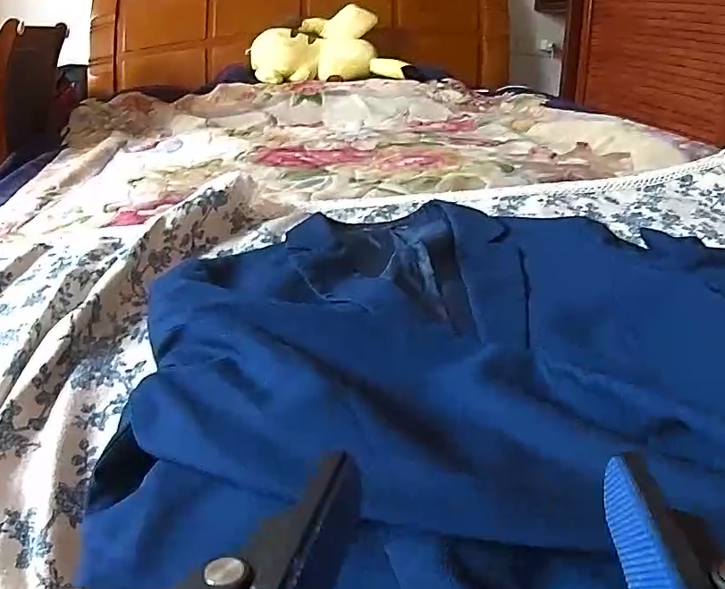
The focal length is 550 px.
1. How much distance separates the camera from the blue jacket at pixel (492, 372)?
roughly 31.1 cm
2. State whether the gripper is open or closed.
Open
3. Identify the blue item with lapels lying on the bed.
It is a blue suit jacket.
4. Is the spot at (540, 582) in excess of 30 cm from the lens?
nope
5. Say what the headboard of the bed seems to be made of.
Brown wood
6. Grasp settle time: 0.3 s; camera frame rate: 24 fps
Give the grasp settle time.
0.3 s
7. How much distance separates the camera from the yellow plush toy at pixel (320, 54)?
roughly 154.9 cm
